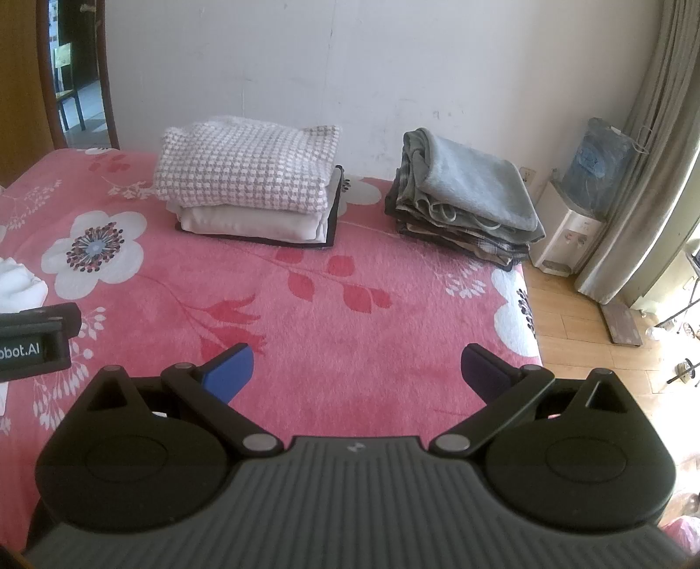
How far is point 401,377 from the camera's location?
1.273 ft

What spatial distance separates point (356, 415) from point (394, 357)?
0.302ft

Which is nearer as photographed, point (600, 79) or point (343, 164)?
point (600, 79)

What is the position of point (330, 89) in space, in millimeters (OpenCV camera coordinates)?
(-100, -763, 1192)

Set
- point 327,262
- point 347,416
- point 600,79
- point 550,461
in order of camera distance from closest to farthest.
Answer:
point 550,461, point 347,416, point 327,262, point 600,79

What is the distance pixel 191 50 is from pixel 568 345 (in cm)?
209.8

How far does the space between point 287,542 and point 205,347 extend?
39.0 cm

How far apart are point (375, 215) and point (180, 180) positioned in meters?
0.35

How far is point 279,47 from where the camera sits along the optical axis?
1089mm

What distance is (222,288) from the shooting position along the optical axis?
443mm

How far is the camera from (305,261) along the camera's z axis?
50.2cm

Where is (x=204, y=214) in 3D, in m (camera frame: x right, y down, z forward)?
(-0.233, -0.094, 0.462)

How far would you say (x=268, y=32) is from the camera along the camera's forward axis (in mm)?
1044

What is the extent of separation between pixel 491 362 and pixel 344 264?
41.1 centimetres

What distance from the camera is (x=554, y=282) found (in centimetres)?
133.1

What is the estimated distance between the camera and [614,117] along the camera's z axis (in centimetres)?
91.4

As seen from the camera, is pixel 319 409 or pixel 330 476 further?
pixel 319 409

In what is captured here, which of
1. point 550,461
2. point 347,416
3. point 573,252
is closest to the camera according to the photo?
point 550,461

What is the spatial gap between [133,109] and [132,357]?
1.77 meters

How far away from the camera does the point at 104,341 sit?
0.34 m

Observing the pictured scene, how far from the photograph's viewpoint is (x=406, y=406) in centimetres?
36.1

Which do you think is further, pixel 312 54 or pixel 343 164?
pixel 343 164

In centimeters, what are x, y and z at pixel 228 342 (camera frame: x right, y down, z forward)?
(-16.1, 8.6, 38.8)
